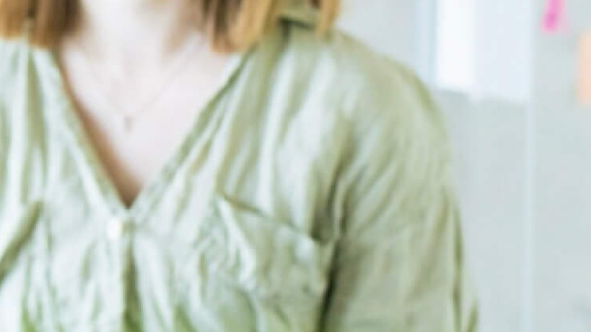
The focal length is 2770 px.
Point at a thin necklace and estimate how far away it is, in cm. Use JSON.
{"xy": [151, 99], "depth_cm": 181.6}
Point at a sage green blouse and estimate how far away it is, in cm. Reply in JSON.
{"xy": [193, 237], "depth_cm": 174.9}
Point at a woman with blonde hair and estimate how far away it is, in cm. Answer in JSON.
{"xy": [154, 153], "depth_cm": 179.5}
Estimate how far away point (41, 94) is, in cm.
182.3
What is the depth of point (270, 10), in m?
1.829
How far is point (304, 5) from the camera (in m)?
1.849
